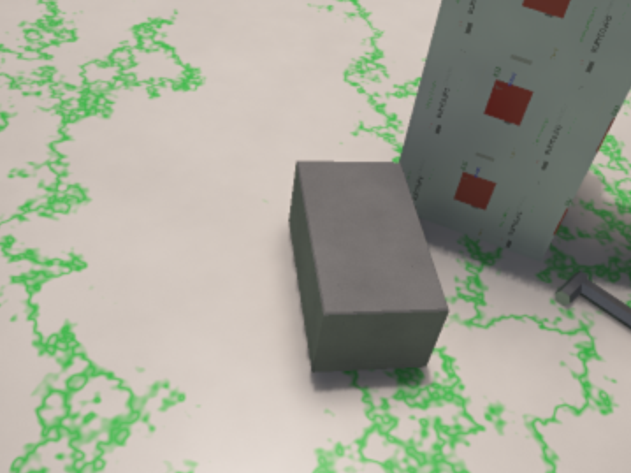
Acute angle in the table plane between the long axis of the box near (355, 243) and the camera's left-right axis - 82 degrees
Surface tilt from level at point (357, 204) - 0 degrees
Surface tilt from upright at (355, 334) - 0 degrees
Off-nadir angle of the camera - 45 degrees
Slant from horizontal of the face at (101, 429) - 0 degrees
